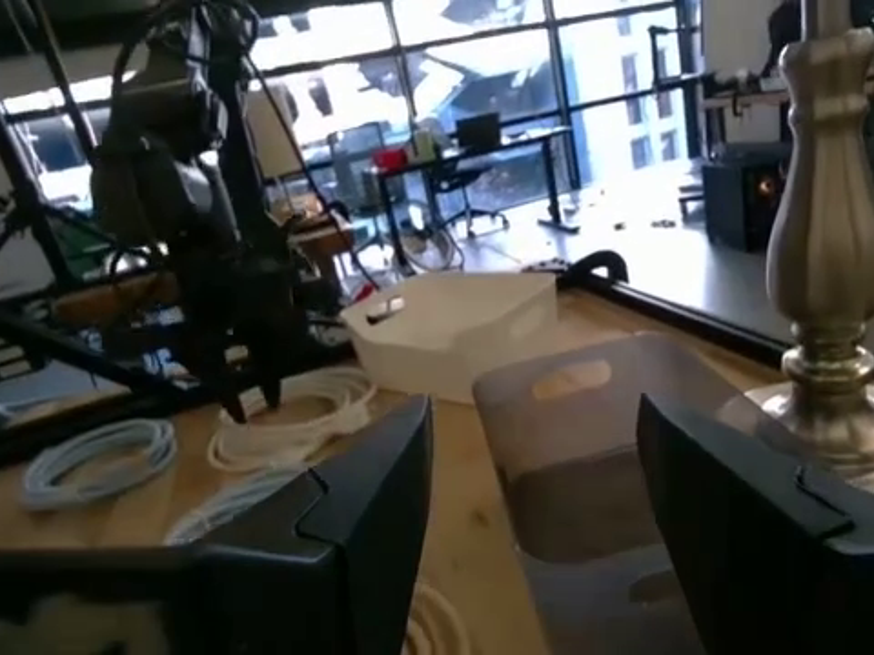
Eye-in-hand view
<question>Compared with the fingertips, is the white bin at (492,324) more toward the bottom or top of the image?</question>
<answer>top</answer>
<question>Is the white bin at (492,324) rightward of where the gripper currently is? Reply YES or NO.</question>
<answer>NO</answer>
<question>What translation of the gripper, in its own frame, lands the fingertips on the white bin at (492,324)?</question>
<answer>left 0.5 in, down 4.8 in and forward 14.8 in</answer>
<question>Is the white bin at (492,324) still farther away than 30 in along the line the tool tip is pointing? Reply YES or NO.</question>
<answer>NO</answer>
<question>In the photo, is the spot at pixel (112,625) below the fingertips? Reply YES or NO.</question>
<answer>YES</answer>
